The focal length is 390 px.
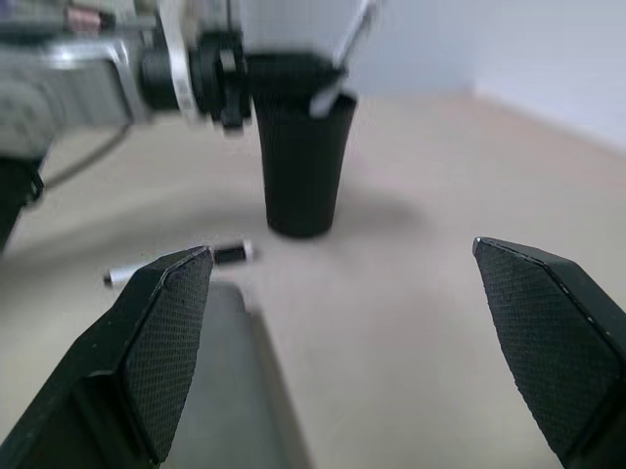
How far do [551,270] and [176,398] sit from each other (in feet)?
0.248

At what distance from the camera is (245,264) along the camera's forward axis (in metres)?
0.312

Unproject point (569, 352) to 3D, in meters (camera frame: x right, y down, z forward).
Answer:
(0.044, 0.020, 0.065)

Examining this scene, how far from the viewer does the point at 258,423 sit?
6.83 inches

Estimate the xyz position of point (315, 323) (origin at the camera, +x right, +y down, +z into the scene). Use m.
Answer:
(0.004, 0.062, 0.263)

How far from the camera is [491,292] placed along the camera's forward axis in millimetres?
94

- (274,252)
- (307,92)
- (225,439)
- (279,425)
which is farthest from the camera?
(274,252)

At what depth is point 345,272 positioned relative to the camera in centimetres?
31.0

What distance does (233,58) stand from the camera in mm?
249

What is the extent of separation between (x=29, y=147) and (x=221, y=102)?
0.125 m

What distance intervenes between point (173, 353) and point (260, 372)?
13.6 centimetres

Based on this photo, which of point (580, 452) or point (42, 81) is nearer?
point (580, 452)

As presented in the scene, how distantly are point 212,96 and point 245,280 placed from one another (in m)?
0.134

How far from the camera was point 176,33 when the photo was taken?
24.2 centimetres

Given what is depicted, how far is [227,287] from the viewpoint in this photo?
0.247 meters

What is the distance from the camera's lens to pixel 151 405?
0.210 feet

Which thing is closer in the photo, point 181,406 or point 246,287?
point 181,406

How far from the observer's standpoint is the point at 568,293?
0.222 ft

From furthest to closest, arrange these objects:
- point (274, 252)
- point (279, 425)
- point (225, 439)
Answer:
point (274, 252) > point (279, 425) > point (225, 439)

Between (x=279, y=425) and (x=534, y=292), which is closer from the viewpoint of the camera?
(x=534, y=292)

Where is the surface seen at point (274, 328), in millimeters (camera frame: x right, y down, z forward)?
(-23, 64, 257)

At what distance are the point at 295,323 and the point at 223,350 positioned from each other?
0.069 m

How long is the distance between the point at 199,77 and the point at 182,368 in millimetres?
214
